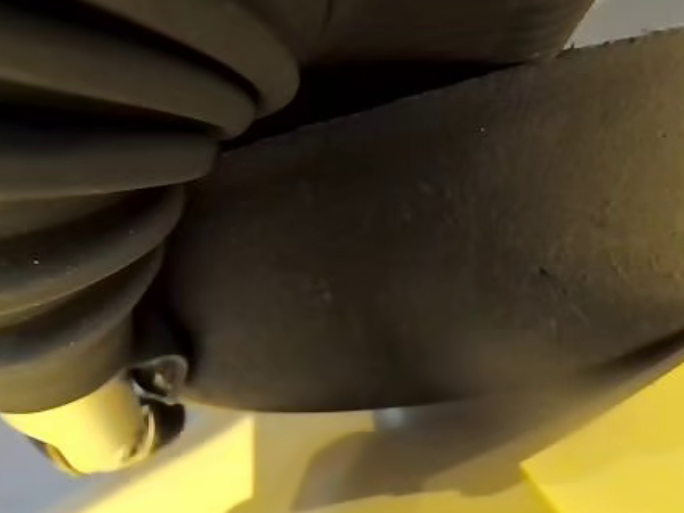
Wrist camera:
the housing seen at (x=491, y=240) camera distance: 9.5 cm
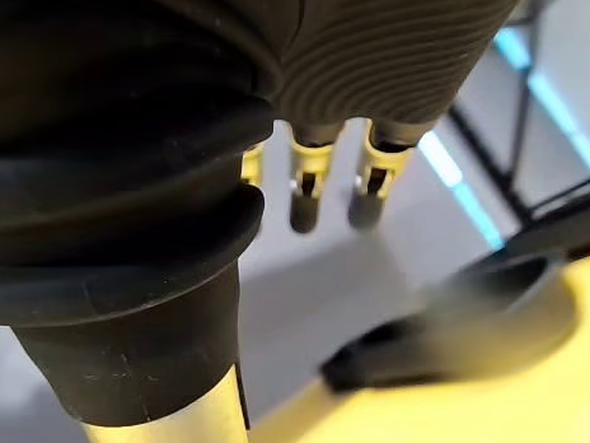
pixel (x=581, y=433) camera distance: 16.1 cm
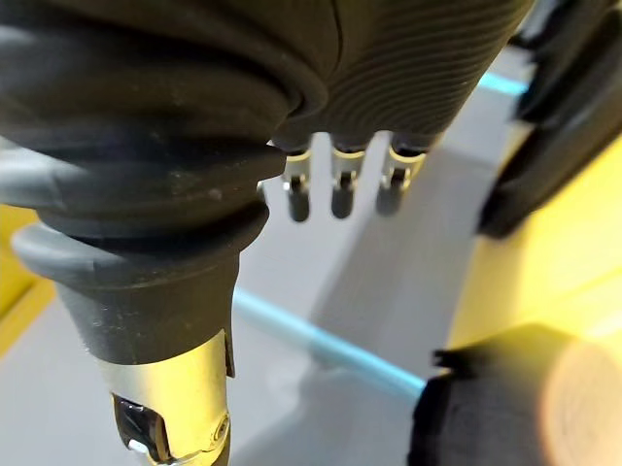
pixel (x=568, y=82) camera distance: 19.8 cm
